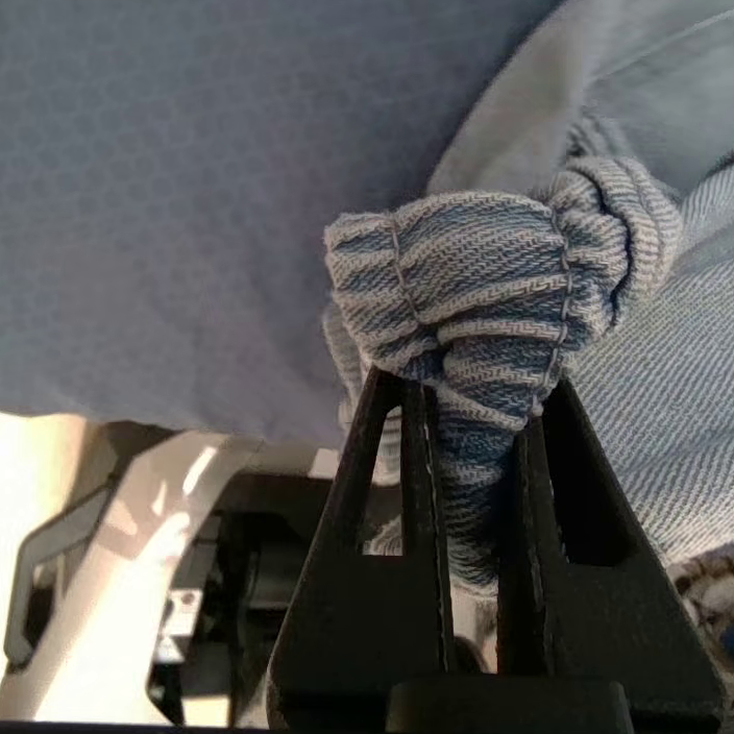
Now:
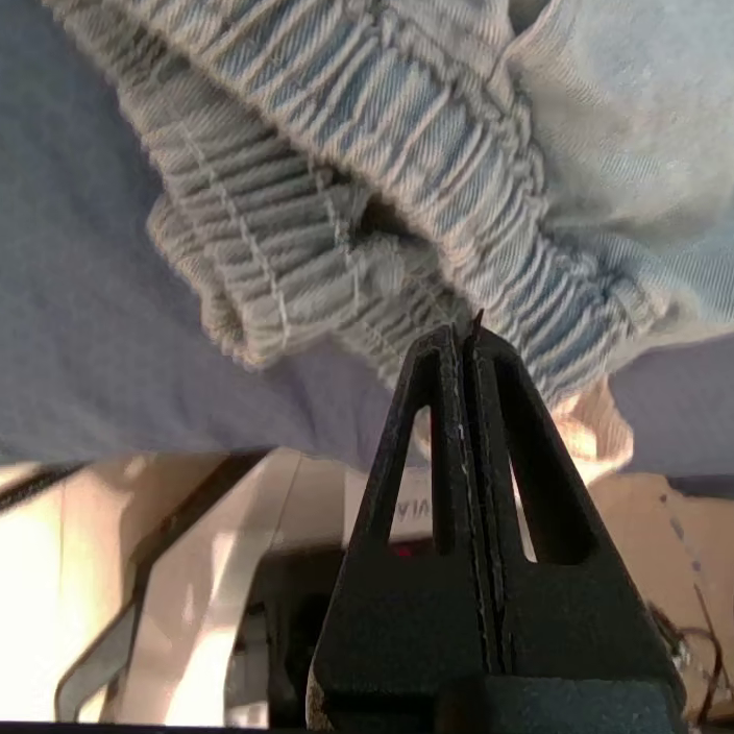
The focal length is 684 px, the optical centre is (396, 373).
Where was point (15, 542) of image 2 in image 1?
out of view
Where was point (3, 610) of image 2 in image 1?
out of view
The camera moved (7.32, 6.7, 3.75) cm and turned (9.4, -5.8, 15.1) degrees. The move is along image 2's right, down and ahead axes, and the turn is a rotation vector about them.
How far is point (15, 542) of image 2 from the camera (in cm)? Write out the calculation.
Match in image 1: out of view, so can't triangulate
Depth by eye ~ 75.9 cm
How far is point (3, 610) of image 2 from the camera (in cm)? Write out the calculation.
Match in image 1: out of view, so can't triangulate
Depth by eye ~ 76.7 cm
